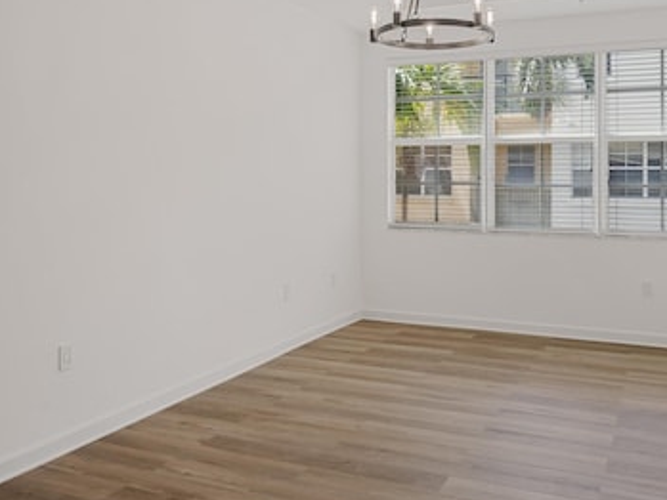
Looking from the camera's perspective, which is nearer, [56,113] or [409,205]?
[56,113]

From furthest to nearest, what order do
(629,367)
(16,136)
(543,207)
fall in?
(543,207) → (629,367) → (16,136)

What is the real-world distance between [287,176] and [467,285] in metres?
1.86

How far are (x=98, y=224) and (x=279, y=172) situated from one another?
5.76 feet

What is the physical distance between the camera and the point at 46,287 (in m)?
3.37

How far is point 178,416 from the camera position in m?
3.94

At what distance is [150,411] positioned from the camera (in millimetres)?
4002

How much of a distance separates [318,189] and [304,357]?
1.39 meters

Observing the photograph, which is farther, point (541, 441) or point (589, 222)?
point (589, 222)

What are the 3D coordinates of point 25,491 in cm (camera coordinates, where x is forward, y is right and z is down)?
(308, -127, 100)

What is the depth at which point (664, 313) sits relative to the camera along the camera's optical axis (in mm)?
5135

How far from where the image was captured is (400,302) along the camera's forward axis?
624 centimetres

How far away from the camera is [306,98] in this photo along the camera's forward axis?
17.7ft

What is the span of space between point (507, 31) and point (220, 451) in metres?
4.02

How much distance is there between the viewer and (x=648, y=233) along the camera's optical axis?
17.0 ft

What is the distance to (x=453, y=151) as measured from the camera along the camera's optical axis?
6009 mm

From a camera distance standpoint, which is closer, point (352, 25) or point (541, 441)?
point (541, 441)

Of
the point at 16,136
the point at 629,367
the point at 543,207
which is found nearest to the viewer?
the point at 16,136

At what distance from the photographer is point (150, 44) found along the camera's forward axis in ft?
12.6

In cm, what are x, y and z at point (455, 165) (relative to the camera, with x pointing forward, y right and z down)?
(601, 109, -76)

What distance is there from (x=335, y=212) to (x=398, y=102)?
1.23 meters

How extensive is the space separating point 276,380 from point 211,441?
40.7 inches

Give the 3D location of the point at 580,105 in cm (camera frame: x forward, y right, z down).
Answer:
(540, 202, -118)
